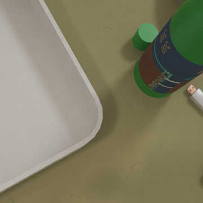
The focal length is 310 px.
Please tell me the depth of the bottle @ (x=196, y=42) as seen from the camera. [centimetres] 17.0
What's the distance to the plug @ (x=200, y=100) from the camera position in centimetres? 26.6
In this image, which is closer: pixel (x=89, y=86) or pixel (x=83, y=28)? pixel (x=89, y=86)
distance from camera to pixel (x=77, y=16) in centimetres? 27.1
Depth estimate for the cap @ (x=144, y=36), please. [centimetres] 25.7
